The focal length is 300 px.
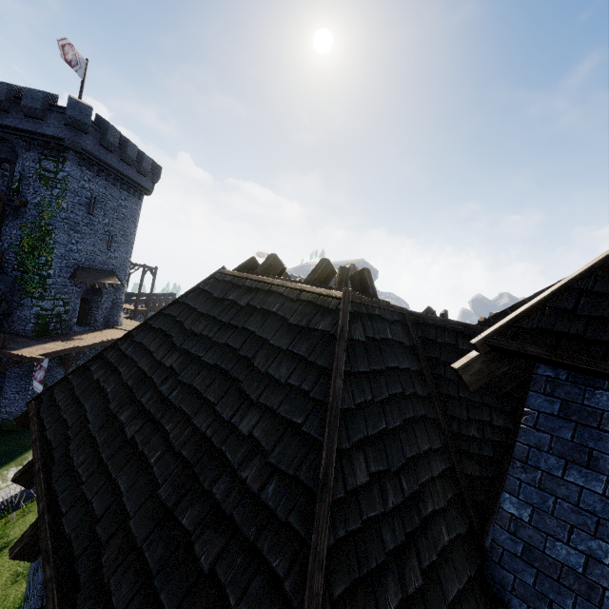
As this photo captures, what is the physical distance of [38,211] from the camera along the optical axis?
21922 millimetres

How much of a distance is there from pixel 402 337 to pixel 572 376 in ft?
5.62

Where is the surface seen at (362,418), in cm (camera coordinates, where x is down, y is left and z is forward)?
(106, -53, 283)

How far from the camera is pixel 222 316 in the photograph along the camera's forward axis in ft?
14.6

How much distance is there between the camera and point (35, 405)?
216 inches

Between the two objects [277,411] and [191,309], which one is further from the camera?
[191,309]

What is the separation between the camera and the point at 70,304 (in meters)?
25.0

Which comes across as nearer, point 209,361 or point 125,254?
point 209,361

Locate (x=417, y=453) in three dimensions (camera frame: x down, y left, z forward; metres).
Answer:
(1.58, -1.19, 3.22)

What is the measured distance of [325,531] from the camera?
2014 millimetres

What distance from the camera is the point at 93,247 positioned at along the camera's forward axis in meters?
26.0

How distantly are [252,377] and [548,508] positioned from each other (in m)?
3.17

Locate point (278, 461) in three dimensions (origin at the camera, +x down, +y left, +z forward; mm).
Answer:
(1294, 216, 2518)

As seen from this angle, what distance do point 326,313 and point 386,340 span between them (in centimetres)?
90

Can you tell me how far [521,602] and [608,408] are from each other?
2085 mm

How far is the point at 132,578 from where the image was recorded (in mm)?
2451

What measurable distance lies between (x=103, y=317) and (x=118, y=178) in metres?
12.9

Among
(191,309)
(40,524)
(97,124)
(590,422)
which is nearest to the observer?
(590,422)

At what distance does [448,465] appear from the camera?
3607 millimetres

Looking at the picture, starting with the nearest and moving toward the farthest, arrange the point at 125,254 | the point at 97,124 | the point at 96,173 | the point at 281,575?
the point at 281,575 < the point at 97,124 < the point at 96,173 < the point at 125,254

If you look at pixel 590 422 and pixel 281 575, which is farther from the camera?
pixel 590 422

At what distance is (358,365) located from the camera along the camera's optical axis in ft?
10.1

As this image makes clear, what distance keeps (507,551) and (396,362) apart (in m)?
2.14
